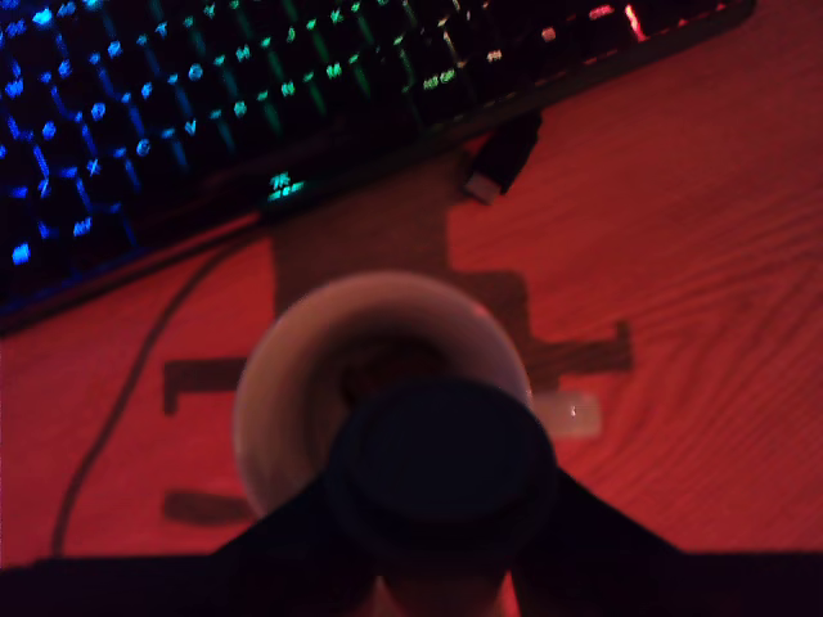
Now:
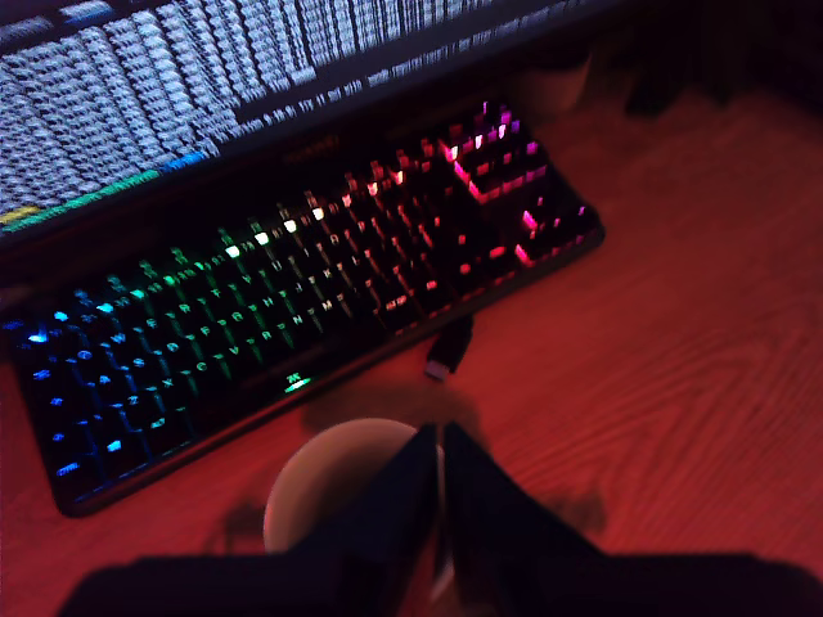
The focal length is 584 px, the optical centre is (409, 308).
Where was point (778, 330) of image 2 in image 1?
out of view
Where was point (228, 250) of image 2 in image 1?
out of view
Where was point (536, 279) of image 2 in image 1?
[643, 65]
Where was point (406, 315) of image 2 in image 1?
[451, 101]
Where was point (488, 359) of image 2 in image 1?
[553, 178]
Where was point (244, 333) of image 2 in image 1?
[208, 102]
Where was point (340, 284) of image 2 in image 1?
[355, 38]
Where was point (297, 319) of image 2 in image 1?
[288, 88]
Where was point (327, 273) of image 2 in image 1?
[336, 16]
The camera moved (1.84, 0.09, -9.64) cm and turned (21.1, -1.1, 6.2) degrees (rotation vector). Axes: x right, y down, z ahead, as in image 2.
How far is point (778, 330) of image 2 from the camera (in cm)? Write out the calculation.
Match in image 1: out of view, so can't triangulate
Depth by eye ~ 35.9 cm
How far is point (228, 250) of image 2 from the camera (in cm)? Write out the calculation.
Match in image 1: out of view, so can't triangulate
Depth by eye ~ 35.2 cm
